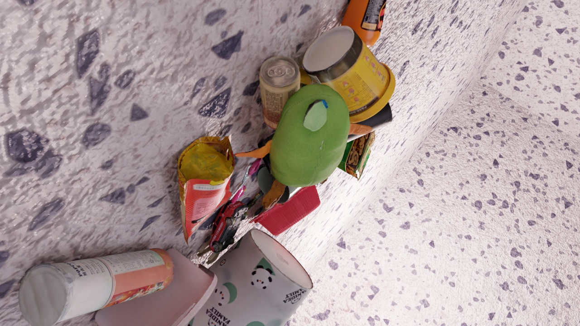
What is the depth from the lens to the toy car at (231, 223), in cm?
82.5
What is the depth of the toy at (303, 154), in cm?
63.8
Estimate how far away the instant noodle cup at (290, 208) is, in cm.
96.4
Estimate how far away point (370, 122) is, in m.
0.711
